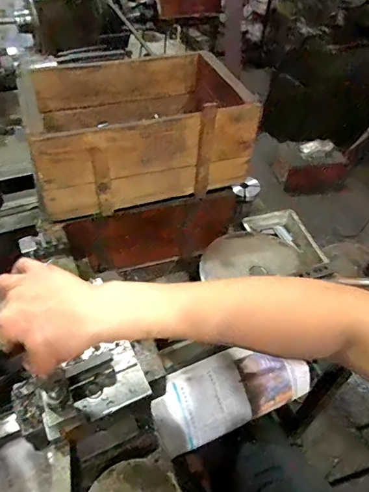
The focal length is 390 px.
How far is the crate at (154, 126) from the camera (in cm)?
69.3
